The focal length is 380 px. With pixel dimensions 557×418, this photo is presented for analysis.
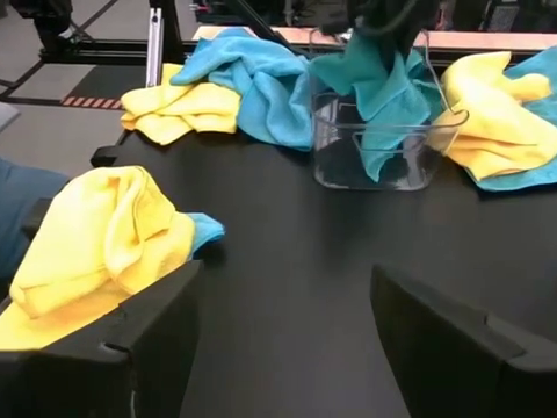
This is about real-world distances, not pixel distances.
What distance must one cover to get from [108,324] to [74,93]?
2.553m

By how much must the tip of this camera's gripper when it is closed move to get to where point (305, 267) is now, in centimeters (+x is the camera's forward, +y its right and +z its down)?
(29.9, 2.5, 4.4)

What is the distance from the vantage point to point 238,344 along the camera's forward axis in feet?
1.155

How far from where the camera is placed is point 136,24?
2.822 meters

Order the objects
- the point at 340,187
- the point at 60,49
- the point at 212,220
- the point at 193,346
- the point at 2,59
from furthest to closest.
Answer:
the point at 2,59
the point at 60,49
the point at 340,187
the point at 212,220
the point at 193,346

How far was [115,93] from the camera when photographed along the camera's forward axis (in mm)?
2182

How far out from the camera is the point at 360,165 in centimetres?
46.4

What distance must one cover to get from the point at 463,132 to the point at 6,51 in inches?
127.87

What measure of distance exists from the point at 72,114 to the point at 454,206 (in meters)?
2.159

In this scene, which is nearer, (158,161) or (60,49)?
(158,161)

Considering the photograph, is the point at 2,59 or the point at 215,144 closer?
the point at 215,144

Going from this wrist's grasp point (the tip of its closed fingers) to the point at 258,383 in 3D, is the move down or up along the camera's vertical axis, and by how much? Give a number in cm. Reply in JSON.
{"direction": "down", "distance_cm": 13.5}

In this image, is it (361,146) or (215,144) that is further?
(215,144)

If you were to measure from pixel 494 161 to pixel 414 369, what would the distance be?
0.485 metres

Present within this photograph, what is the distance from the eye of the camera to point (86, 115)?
2032 mm

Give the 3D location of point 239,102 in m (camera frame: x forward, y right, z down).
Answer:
(0.559, -0.059, -0.159)

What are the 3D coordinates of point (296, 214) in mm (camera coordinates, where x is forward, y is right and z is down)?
(459, 21, 6)

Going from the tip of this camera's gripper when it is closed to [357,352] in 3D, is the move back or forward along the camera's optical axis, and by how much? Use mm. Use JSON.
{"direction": "forward", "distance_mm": 238}

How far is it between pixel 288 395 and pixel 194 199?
0.847 ft

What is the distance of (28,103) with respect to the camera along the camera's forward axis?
213.0 centimetres

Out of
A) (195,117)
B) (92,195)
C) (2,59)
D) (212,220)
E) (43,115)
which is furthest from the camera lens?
(2,59)

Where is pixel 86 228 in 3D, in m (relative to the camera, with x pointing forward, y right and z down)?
(0.330, -0.175, 0.017)

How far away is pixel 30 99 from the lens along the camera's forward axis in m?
2.169

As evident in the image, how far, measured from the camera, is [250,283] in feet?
1.295

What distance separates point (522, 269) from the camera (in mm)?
409

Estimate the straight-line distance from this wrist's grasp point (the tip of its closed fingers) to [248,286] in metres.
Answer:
0.292

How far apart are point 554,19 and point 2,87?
3.119 meters
